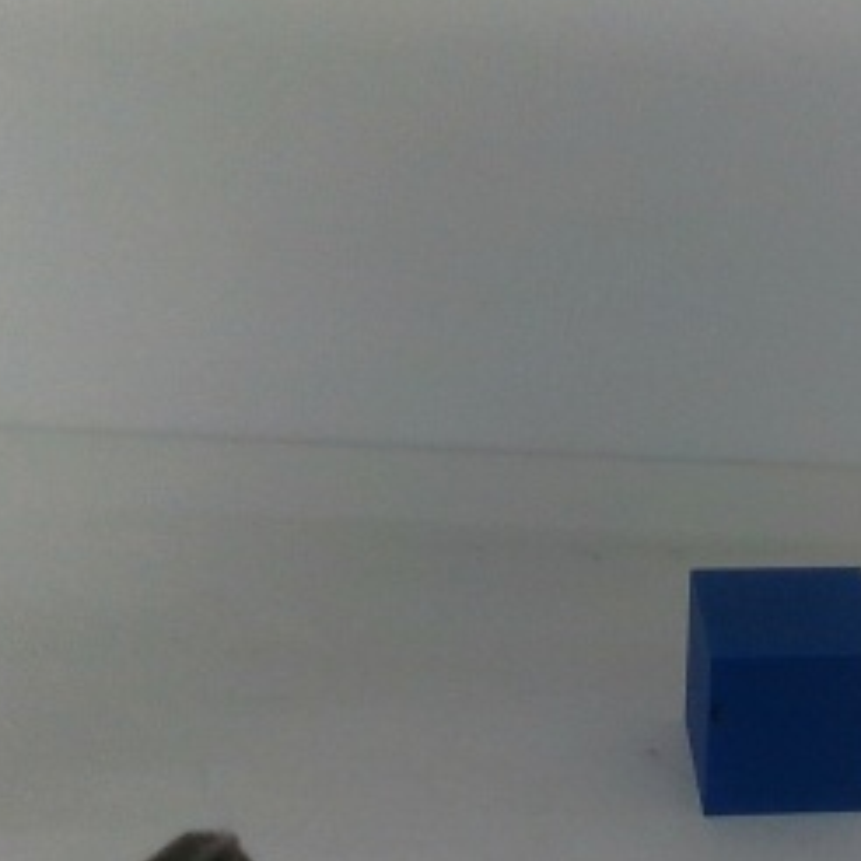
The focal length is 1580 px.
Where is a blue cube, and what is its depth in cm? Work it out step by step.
Position in the image: (792, 645)
Edges: (792, 568), (792, 810)
Size in pixels = 810 − 568 = 242 px
Physical size ≈ 6.8 cm
Depth = focal length × physical size ÷ size in pixels = 1580 × 6.8 ÷ 242 = 44.4 cm
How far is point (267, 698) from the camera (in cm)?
48.3
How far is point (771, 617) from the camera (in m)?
0.429
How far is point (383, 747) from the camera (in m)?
0.460
